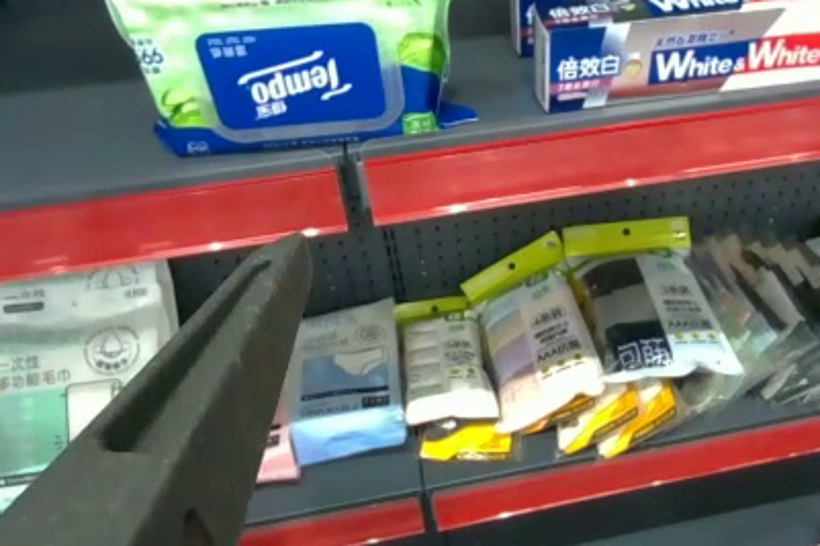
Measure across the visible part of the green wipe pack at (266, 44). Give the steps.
Real span ~ 17.0 cm
Endpoints: (134, 50), (448, 36)
Apparent span = sqrt((448 - 134)**2 + (50 - 36)**2) = 314 px
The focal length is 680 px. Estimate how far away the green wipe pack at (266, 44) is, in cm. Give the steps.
Distance from the camera = focal length * real span / apparent span = 680 * 17.0 / 314 = 36.8 cm
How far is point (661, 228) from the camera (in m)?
0.828
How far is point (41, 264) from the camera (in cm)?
40.0
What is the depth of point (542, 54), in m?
0.408
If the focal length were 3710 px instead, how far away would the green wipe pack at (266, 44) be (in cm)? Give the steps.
Distance from the camera = focal length * real span / apparent span = 3710 * 17.0 / 314 = 200.9 cm
